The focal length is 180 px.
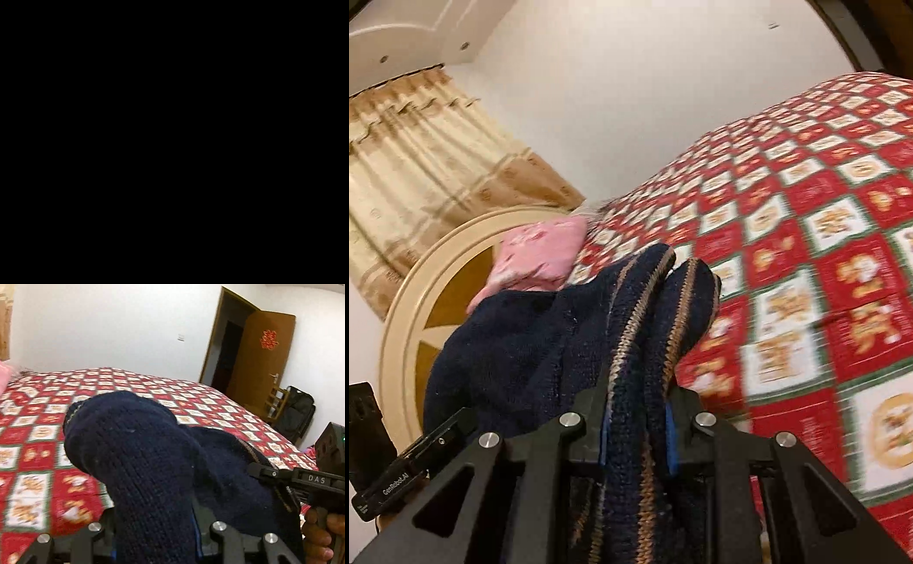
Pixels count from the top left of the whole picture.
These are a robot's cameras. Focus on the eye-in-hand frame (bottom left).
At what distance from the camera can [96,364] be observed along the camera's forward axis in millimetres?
1785

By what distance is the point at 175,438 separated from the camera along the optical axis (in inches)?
4.32

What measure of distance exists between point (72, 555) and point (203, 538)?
0.059m

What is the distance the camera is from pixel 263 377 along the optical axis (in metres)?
2.276

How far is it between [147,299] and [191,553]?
230.7 centimetres

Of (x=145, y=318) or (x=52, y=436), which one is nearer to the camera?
(x=52, y=436)

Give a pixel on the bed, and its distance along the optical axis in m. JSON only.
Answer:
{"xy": [18, 454], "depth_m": 0.291}

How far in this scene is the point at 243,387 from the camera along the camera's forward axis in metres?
2.611

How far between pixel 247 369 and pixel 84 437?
2922 millimetres

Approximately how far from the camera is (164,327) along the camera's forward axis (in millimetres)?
1985

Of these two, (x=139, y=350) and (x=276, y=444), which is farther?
(x=139, y=350)

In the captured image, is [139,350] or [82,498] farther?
[139,350]

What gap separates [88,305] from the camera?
4.725 ft

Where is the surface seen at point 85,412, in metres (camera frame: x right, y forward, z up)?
(-0.061, 0.113, 0.010)

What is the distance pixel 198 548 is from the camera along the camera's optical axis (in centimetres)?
6.3

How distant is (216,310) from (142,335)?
1.202 metres

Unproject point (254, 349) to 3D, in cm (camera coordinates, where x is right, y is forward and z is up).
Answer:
(131.9, 244.4, 123.5)

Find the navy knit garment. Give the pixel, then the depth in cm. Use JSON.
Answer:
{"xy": [151, 482], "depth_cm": 8.1}

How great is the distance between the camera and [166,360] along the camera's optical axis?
7.220 ft
